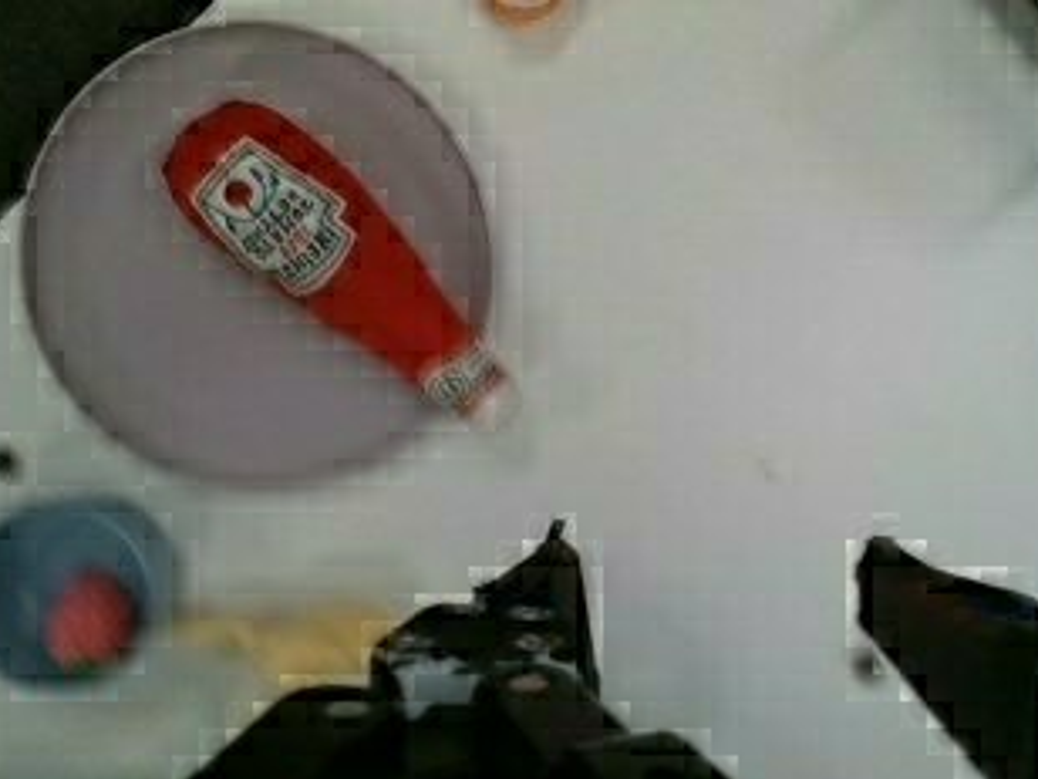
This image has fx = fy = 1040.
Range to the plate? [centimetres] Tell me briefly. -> Measured from the camera, the plate is 56.2 centimeters away.
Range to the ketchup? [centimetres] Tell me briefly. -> Measured from the camera, the ketchup is 53.3 centimeters away.
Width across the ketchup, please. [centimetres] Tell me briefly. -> The breadth of the ketchup is about 6.4 centimeters.
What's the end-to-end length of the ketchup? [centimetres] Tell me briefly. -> The longest side of the ketchup is approximately 21.8 centimeters.
